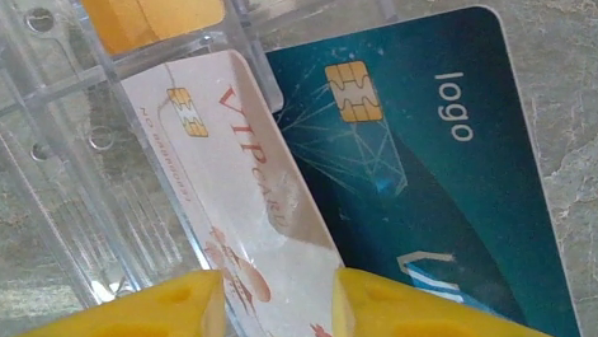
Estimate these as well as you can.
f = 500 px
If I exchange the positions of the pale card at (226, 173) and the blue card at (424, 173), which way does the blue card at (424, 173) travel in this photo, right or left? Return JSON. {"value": "left"}
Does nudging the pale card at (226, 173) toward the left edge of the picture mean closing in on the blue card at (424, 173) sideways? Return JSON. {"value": "no"}
